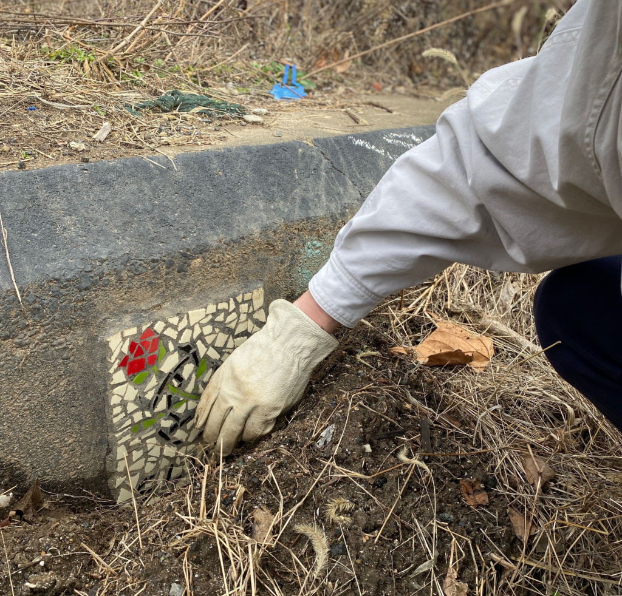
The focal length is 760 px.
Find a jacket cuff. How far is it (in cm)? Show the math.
Pixel: (341, 293)
Edges: (318, 270), (364, 315)
Size in pixels = √((364 - 318)² + (315 - 270)²) = 64 px
Physical size ≈ 8.2 cm
Distance from the camera = focal length × physical size / size in pixels = 760 × 8.2 / 64 = 97.4 cm
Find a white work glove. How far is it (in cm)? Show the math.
Pixel: (262, 378)
Edges: (207, 441), (311, 320)
Size in pixels = √((311 - 207)² + (441 - 320)²) = 160 px
Physical size ≈ 22.0 cm
Distance from the camera = focal length × physical size / size in pixels = 760 × 22.0 / 160 = 104.5 cm
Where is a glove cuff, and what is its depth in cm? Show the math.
Pixel: (299, 333)
Edges: (268, 308), (327, 355)
Size in pixels = √((327 - 268)² + (355 - 308)²) = 75 px
Physical size ≈ 10.2 cm
Distance from the camera = focal length × physical size / size in pixels = 760 × 10.2 / 75 = 103.4 cm
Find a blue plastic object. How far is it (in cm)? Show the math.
Pixel: (288, 88)
Edges: (283, 99), (295, 65)
Size in pixels = √((295 - 283)² + (99 - 65)²) = 36 px
Physical size ≈ 7.8 cm
Distance from the camera = focal length × physical size / size in pixels = 760 × 7.8 / 36 = 164.7 cm
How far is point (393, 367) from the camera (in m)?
1.154
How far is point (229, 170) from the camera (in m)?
1.115
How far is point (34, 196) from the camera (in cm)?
95.6
